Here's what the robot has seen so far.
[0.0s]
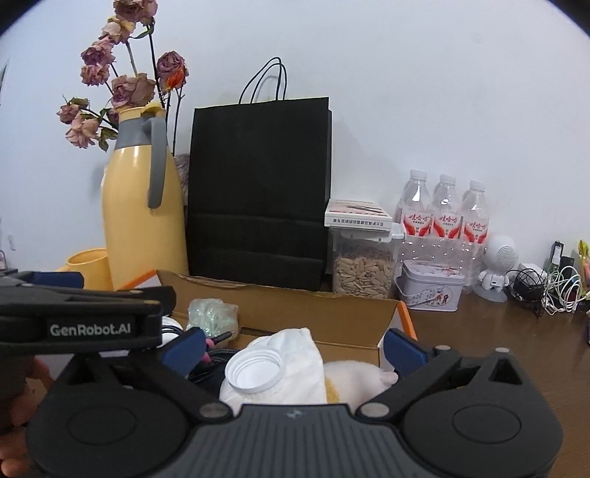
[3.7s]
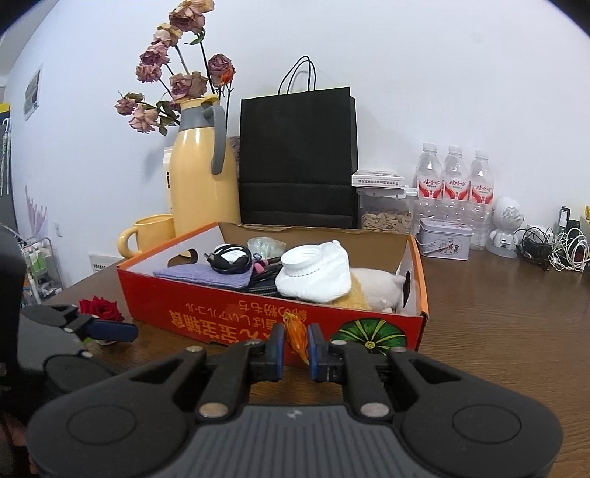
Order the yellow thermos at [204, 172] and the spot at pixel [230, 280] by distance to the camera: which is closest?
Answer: The nearer one is the spot at pixel [230, 280].
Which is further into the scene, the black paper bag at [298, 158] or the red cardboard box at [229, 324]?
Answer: The black paper bag is further away.
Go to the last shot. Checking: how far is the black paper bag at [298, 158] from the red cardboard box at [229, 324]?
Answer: Straight line: 0.408 meters.
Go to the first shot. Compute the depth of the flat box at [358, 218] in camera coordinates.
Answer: It's roughly 0.375 meters from the lens.
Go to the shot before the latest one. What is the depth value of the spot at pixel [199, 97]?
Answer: 0.503 meters from the camera.
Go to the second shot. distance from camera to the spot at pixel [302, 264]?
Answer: Somewhere near 0.261 meters.
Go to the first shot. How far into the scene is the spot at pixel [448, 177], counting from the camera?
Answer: It's roughly 0.439 meters from the lens.
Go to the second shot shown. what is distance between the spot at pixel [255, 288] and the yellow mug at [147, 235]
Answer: 0.350 meters
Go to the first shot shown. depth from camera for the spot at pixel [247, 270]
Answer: I'd say 0.479 meters.
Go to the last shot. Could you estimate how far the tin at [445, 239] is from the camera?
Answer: Depth: 0.465 meters.
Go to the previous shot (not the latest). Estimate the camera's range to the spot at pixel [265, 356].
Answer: 0.191 meters.
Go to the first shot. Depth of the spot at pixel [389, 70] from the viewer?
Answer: I'd say 0.417 meters.
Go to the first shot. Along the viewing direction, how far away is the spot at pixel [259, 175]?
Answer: It's 0.431 meters away.
